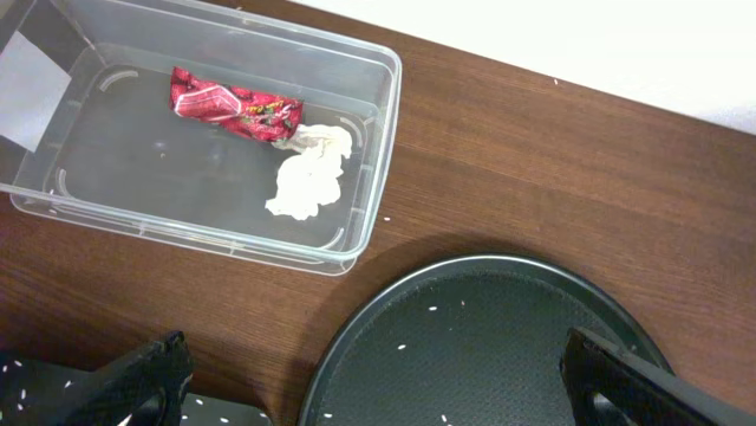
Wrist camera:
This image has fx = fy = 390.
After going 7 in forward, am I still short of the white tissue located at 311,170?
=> yes
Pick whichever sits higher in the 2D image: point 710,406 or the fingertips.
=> the fingertips
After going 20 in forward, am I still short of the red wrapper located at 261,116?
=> no
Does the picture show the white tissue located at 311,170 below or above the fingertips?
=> above
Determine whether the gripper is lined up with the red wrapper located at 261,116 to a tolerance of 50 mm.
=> no
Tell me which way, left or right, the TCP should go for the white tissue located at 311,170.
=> left
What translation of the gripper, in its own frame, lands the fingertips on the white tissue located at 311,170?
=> left 2.5 in, down 2.0 in, forward 10.7 in
